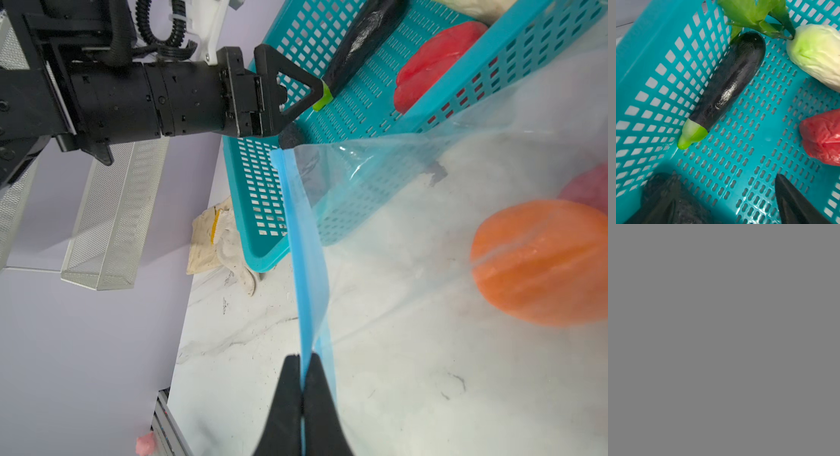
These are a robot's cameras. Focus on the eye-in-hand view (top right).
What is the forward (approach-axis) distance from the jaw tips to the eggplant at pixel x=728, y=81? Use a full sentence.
Along where the gripper points, the separation between its tips and the eggplant at pixel x=728, y=81 is 3.0 in.

